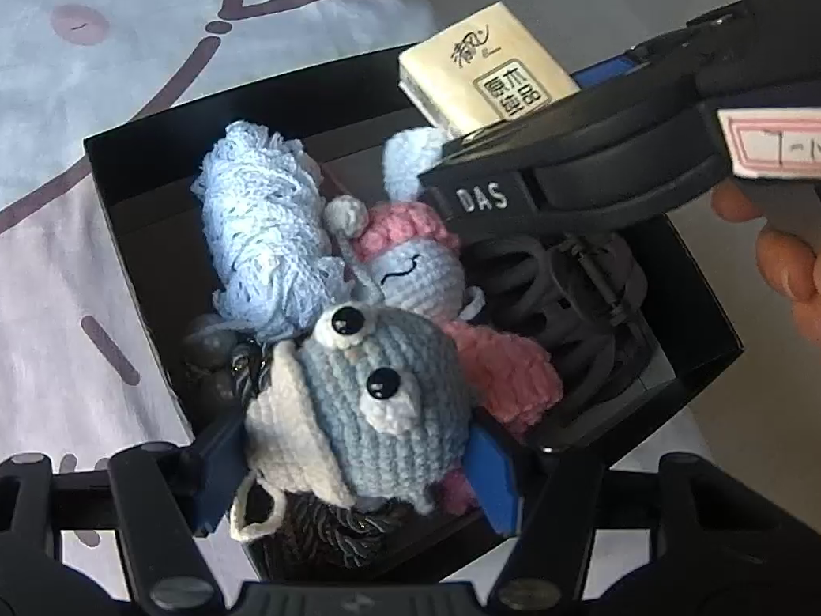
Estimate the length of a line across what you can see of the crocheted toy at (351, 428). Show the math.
Physical size ~ 5.0 cm
Edge pixels: (246, 412), (464, 447)
Size in pixels = sqrt((464 - 246)**2 + (447 - 412)**2) = 221 px
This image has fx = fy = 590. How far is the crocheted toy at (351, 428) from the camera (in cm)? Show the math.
Depth = focal length * physical size / size in pixels = 590 * 5.0 / 221 = 13.3 cm
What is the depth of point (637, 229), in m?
0.228
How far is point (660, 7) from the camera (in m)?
0.696
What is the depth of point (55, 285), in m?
0.229
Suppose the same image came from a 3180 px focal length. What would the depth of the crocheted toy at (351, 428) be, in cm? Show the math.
Depth = focal length * physical size / size in pixels = 3180 * 5.0 / 221 = 71.9 cm
